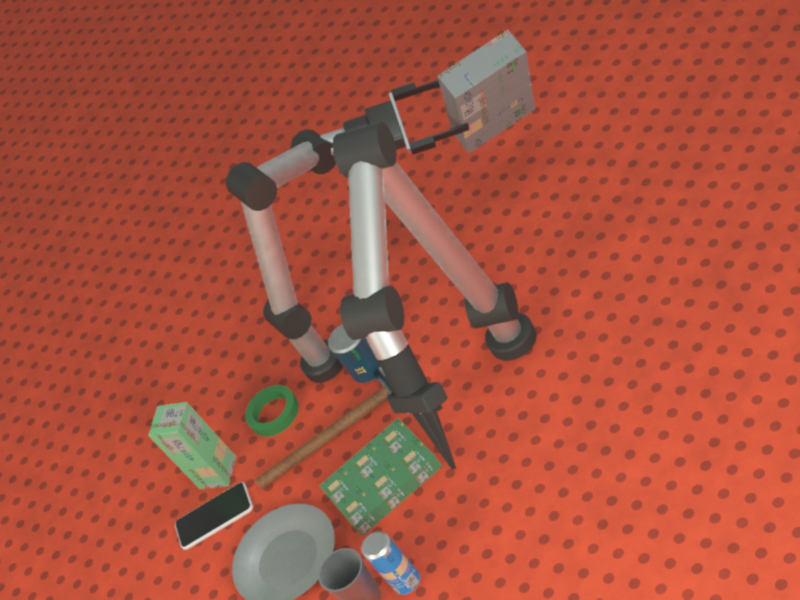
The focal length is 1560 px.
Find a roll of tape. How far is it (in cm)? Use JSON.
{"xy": [279, 421], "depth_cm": 307.6}
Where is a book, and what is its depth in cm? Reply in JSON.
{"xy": [380, 476], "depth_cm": 286.1}
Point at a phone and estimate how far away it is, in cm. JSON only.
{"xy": [213, 515], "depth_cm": 301.7}
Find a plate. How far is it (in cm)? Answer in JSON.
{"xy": [283, 553], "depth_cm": 288.8}
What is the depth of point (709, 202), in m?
2.982
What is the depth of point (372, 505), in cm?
282.7
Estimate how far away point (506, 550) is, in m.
2.685
